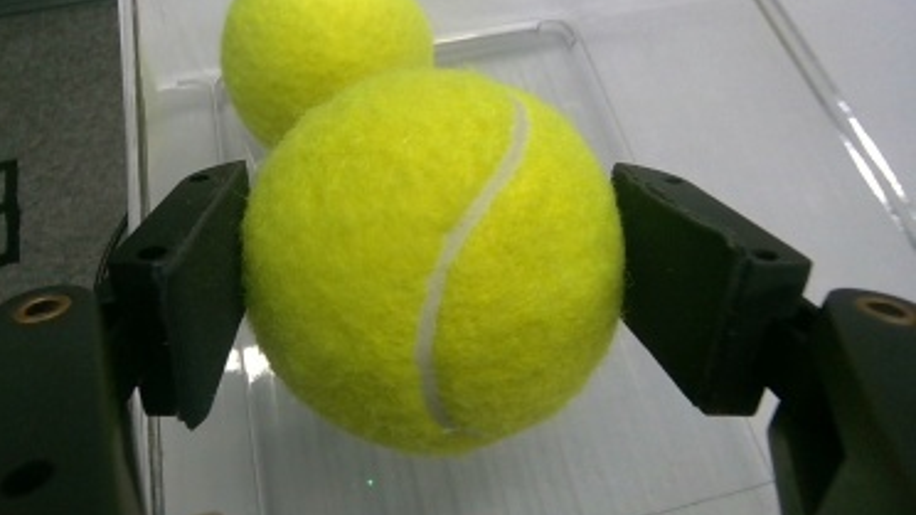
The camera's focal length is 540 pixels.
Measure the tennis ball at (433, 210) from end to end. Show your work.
True span ~ 6.5 cm
Edges: (433, 70), (433, 452)
Span in the image = 452 - 70 = 382 px
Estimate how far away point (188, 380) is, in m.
0.080
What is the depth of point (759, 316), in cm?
7.7
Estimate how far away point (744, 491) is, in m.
0.159
